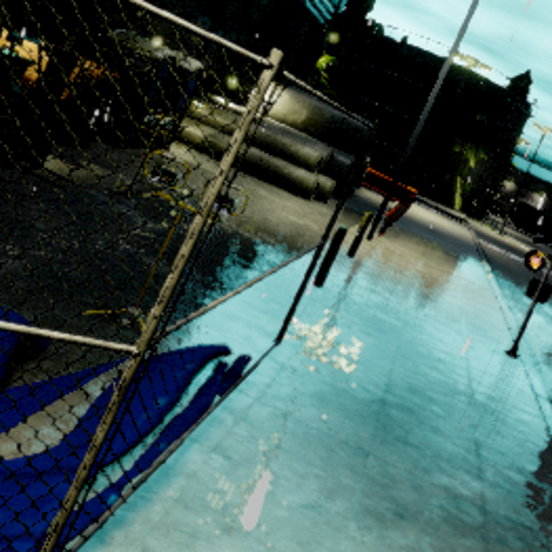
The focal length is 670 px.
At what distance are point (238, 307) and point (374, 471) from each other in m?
3.66

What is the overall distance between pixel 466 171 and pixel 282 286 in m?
50.4

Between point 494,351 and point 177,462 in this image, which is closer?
point 177,462

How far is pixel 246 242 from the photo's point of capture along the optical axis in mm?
14605

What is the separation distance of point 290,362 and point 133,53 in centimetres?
1292

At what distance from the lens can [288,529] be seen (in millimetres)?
5578

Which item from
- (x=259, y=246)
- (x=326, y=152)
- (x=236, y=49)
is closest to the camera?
(x=236, y=49)

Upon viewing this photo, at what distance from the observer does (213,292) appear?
419 inches

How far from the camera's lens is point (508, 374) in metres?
12.2

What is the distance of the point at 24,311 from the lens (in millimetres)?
7755

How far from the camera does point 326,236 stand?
8.80m

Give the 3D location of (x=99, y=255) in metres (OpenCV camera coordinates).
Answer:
(-2.34, -0.41, 10.30)

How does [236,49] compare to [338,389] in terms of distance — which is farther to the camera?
[338,389]

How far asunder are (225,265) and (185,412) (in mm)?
5851

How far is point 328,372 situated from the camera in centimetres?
890

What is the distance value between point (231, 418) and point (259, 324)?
2.84 meters

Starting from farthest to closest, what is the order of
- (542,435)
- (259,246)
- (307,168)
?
(307,168) → (259,246) → (542,435)

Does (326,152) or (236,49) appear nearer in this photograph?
(236,49)

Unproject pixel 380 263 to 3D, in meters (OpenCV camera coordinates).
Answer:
(2.77, -0.38, 17.76)

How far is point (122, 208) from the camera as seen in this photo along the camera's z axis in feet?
43.3

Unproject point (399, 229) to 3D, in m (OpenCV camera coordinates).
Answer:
(4.96, -1.89, 26.80)

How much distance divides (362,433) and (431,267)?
45.0 ft

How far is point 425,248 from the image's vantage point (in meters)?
24.4
